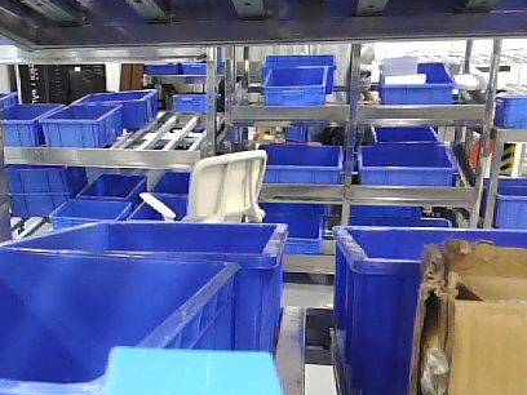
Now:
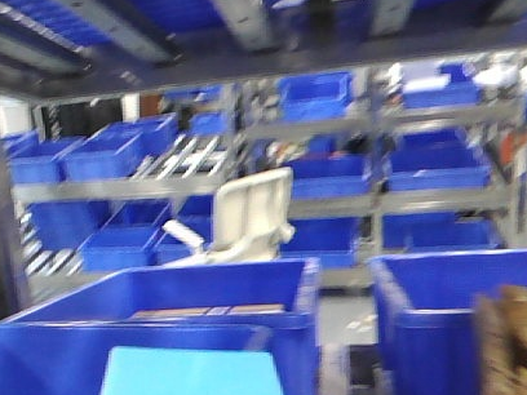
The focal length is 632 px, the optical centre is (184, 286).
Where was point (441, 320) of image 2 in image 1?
[391, 268]
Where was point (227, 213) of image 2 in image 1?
[203, 187]
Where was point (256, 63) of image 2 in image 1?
[246, 29]
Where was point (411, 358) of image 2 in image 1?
[363, 303]
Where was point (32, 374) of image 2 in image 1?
[14, 296]
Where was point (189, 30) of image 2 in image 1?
out of view
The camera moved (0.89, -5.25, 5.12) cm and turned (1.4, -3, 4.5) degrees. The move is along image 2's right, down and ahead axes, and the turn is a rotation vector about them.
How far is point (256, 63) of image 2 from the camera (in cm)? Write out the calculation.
Same point in image 1: (246, 29)
Lens distortion: small
Corrected for the turn = (246, 29) rotated by (-1.4, 3, -4.5) degrees = (259, 40)
Parallax in y = 40 − 63 = -23 px
Pixels from centre = 40 − 286 = -246 px
Depth = (focal length × move down − pixels from centre × move ahead) / parallax = (632 × (-5.25) − (-246) × 5.12) / (-23) = (-3318 − (-1259.52)) / (-23) = -2058.48 / (-23) = 89.5 cm
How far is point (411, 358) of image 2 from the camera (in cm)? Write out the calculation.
Same point in image 1: (363, 303)
Lens distortion: small
Corrected for the turn = (363, 303) rotated by (-1.4, 3, -4.5) degrees = (401, 303)
Parallax in y = 303 − 358 = -55 px
Pixels from centre = 303 − 286 = 17 px
Depth = (focal length × move down − pixels from centre × move ahead) / parallax = (632 × (-5.25) − 17 × 5.12) / (-55) = (-3318 − 87.04) / (-55) = -3405.04 / (-55) = 61.9 cm
